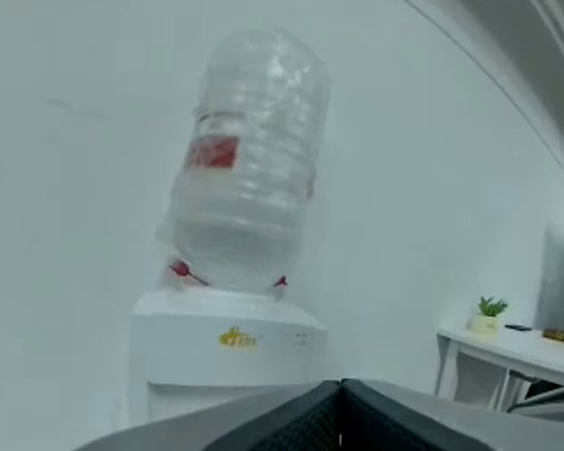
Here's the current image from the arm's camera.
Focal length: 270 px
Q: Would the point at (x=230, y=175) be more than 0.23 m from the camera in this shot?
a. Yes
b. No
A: a. Yes
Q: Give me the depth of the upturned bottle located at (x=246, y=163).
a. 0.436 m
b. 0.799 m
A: a. 0.436 m
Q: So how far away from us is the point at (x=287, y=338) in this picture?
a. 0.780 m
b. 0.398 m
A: b. 0.398 m
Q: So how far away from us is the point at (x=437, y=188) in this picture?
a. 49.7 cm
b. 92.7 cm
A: b. 92.7 cm
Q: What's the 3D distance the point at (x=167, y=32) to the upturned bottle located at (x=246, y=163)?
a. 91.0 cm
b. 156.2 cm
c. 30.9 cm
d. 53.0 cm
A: d. 53.0 cm
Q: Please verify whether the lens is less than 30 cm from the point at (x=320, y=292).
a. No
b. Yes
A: a. No
